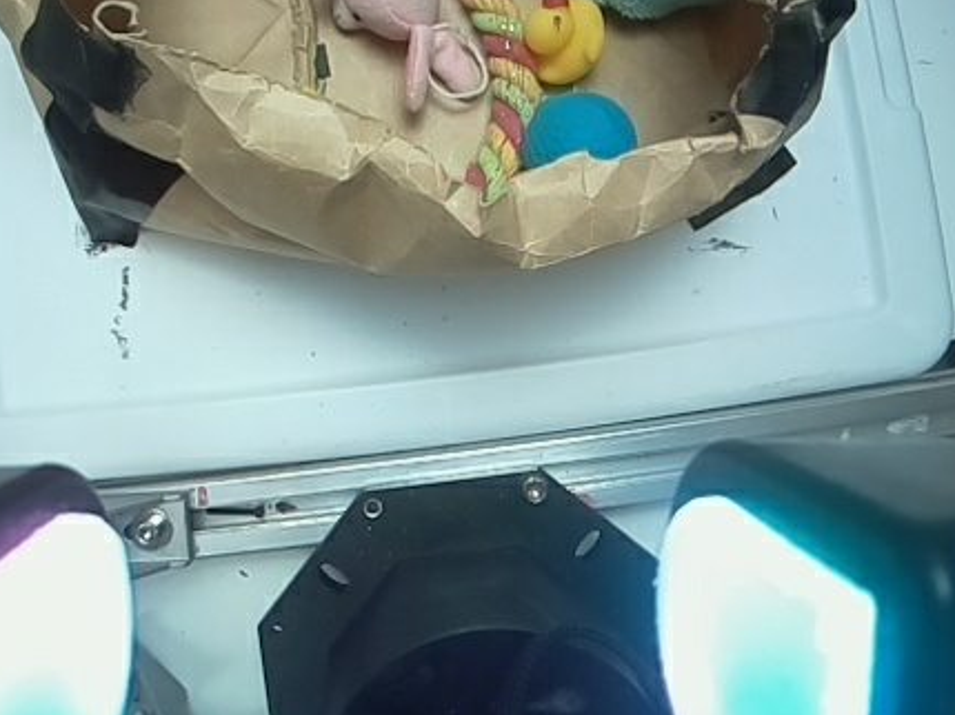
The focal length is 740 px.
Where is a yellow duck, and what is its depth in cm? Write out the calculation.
Position in the image: (567, 27)
Edge pixels: (525, 38), (602, 38)
Apparent span = 602 - 525 = 77 px
Physical span ≈ 2.9 cm
Distance = focal length · physical span / apparent span = 740 · 2.9 / 77 = 27.9 cm
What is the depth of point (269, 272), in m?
0.29
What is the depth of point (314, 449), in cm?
28.1
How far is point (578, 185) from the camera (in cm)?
18.1
